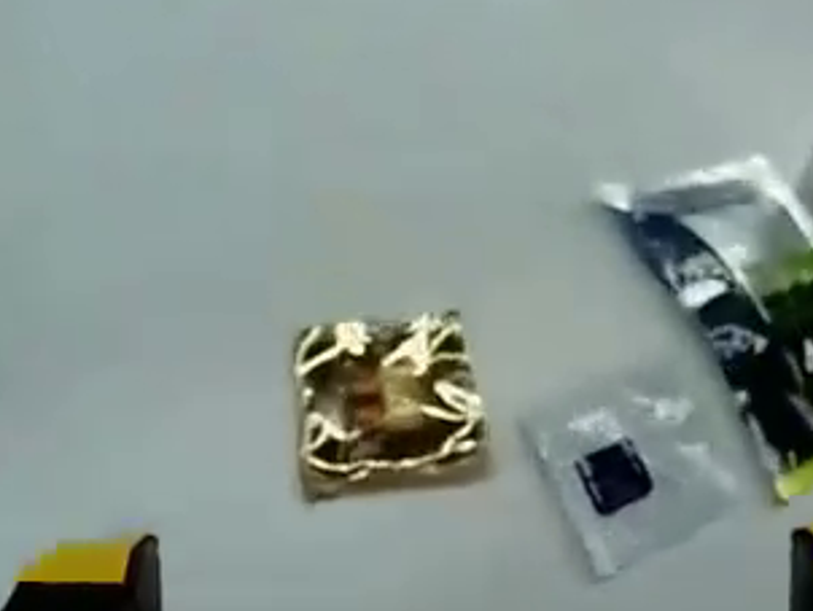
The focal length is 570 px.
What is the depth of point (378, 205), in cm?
24.4
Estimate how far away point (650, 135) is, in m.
0.289
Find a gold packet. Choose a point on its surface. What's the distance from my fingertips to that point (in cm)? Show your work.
Where the fingertips would meet: pixel (445, 516), depth ≈ 12.4 cm
Gold packet: pixel (391, 405), depth ≈ 19.2 cm
Ahead = object depth - fingertip depth = 19.2 - 12.4 = 6.8 cm
Right of the fingertips ≈ -2.0 cm
Down from the fingertips ≈ -1.3 cm
Total distance = sqrt(ahead^2 + right^2 + down^2) = sqrt(6.8^2 + (-2.0)^2 + (-1.3)^2) = 7.2 cm
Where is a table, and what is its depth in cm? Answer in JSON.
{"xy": [351, 92], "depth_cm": 29.2}
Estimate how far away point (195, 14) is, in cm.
34.8
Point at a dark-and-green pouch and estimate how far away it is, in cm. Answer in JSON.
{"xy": [779, 321], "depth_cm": 21.8}
